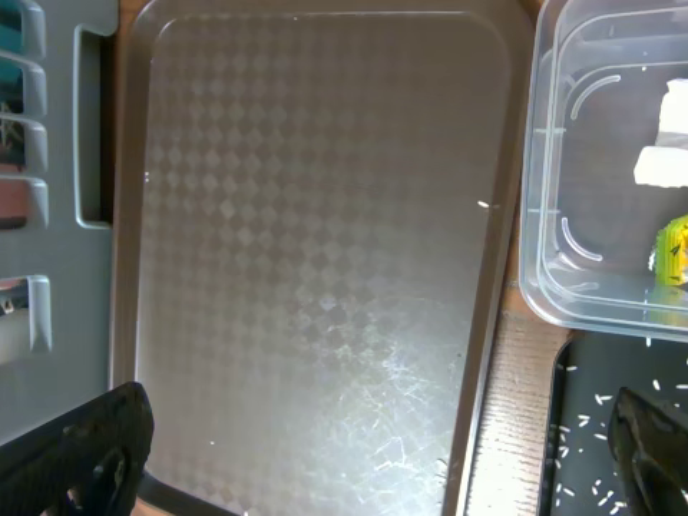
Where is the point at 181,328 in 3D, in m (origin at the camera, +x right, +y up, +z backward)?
(-0.130, -0.057, -0.382)

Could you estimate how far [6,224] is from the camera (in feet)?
1.088

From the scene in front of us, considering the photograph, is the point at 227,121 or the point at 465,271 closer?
the point at 465,271

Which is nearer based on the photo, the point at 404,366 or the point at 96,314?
the point at 404,366

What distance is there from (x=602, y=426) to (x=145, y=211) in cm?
36.0

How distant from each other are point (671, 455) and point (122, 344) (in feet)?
1.344

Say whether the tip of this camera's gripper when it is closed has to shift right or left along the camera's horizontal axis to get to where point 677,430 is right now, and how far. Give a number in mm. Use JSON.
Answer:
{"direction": "right", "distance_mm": 47}

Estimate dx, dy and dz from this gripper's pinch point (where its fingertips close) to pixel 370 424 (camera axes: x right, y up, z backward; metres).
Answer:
(0.013, -0.081, -0.228)

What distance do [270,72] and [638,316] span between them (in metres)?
0.276

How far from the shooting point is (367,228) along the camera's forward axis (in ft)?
1.012

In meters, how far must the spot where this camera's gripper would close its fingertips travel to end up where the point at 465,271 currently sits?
0.205

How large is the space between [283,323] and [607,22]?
27.4 cm

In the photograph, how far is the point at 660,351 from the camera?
0.245 m

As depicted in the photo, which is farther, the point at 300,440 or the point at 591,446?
the point at 300,440

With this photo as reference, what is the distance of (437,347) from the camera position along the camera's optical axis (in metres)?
0.297

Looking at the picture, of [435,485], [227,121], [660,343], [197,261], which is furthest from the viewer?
[197,261]

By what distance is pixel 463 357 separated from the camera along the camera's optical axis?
0.956ft

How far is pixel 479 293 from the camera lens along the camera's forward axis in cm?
28.3

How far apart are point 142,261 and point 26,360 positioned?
104 millimetres

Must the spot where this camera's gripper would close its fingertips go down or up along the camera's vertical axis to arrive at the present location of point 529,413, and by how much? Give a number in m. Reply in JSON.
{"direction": "down", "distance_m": 0.061}

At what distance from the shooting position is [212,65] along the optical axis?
34.3cm

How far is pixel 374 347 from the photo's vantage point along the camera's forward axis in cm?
31.5

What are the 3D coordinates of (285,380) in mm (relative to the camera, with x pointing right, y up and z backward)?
(-42, -90, -347)

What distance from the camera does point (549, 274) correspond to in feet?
0.858

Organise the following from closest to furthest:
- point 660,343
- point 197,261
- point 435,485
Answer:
point 660,343, point 435,485, point 197,261

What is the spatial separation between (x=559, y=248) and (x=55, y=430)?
0.820ft

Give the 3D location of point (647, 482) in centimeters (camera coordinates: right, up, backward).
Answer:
(5.3, -3.9, -7.7)
